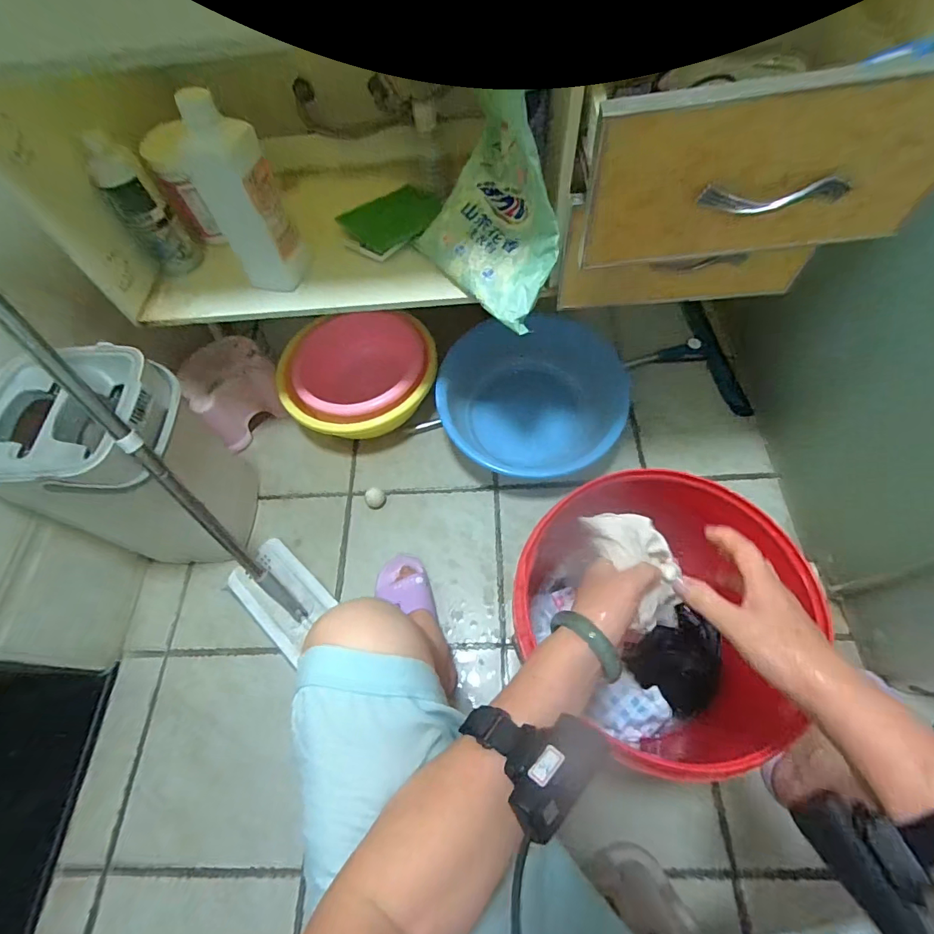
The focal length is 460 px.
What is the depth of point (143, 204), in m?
0.642
